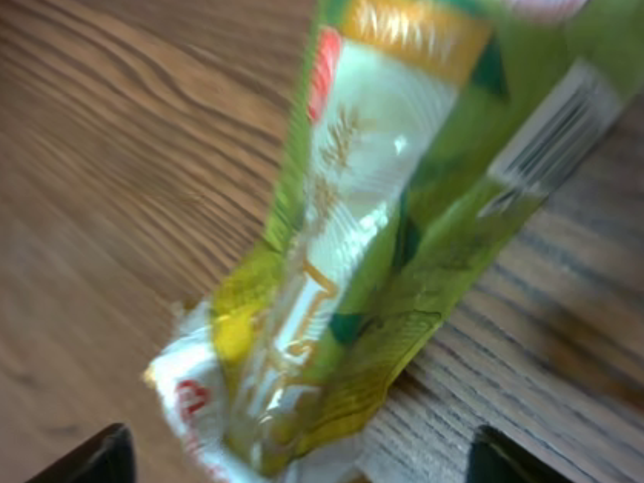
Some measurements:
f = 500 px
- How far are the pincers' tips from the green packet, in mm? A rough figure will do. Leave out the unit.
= 69
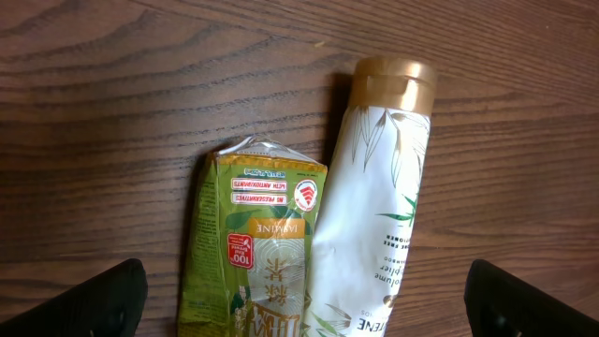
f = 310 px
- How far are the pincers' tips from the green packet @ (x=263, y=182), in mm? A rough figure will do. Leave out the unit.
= 48
